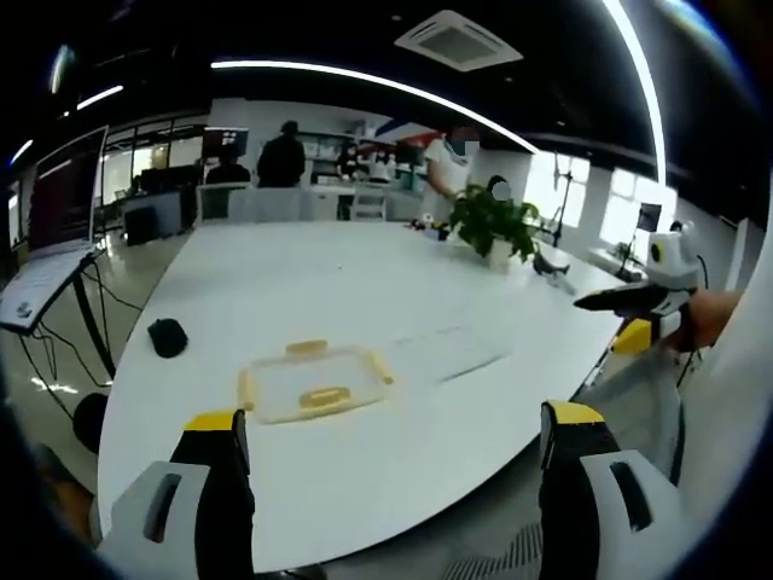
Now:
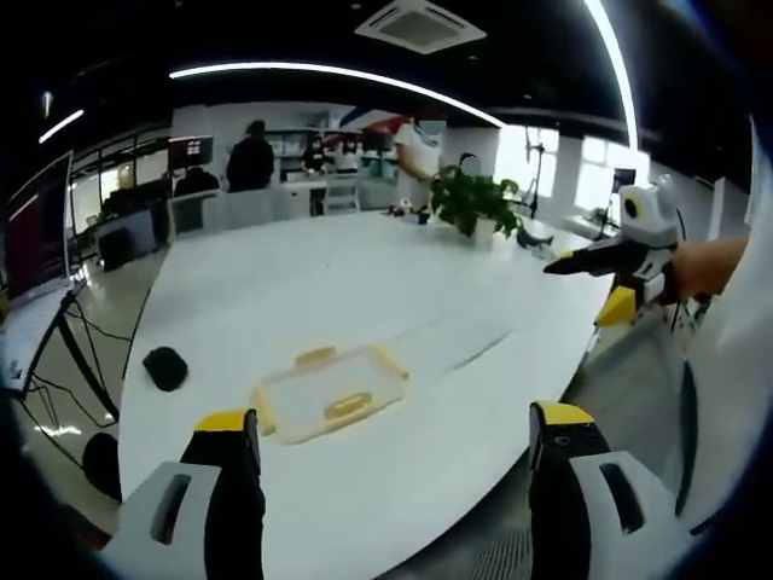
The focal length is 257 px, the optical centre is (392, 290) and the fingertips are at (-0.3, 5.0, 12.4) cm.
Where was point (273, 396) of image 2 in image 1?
[259, 378]
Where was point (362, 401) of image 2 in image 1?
[339, 395]
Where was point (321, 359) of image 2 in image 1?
[311, 352]
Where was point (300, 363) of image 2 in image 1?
[290, 352]
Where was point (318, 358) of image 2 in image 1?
[308, 350]
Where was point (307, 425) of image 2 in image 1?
[284, 410]
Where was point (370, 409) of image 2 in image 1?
[348, 404]
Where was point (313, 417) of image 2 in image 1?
[292, 403]
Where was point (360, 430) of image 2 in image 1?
[333, 423]
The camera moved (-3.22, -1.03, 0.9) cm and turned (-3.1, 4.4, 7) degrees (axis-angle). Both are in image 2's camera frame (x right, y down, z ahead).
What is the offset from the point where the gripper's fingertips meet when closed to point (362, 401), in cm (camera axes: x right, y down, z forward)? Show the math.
In image 1: (339, 395)
Lens distortion: small
Without the rotation = (339, 395) rotated by (3.1, -4.4, -7) degrees = (332, 388)
Disparity in x = 332 − 362 = -30 px
Pixels from centre = 332 − 392 = -60 px
Depth = (focal length × move right − pixels from centre × move ahead) / disparity = (257 × (-3.22) − (-60) × 0.9) / (-30) = (-827.54 − (-54)) / (-30) = -773.54 / (-30) = 25.8 cm
Right of the camera ≈ -3.2 cm
Down from the camera ≈ 12.0 cm
From the fingertips = (right, down, depth) − fingertips = (-3.2, 12.0, 25.8) − (-0.3, 5.0, 12.4) = (-2.9, 7.0, 13.4) cm
Between the fingers? no
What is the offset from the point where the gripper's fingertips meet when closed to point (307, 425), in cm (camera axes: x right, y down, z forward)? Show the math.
In image 1: (284, 410)
Lens distortion: noticeable, but triangulation still works here
Without the rotation = (284, 410) rotated by (3.1, -4.4, -7) degrees = (278, 411)
Disparity in x = 278 − 307 = -29 px
Pixels from centre = 278 − 392 = -114 px
Depth = (focal length × move right − pixels from centre × move ahead) / disparity = (257 × (-3.22) − (-114) × 0.9) / (-29) = (-827.54 − (-102.6)) / (-29) = -724.94 / (-29) = 25.0 cm
Right of the camera ≈ -9.7 cm
Down from the camera ≈ 15.3 cm
From the fingertips = (right, down, depth) − fingertips = (-9.7, 15.3, 25.0) − (-0.3, 5.0, 12.4) = (-9.4, 10.3, 12.6) cm
Between the fingers? no
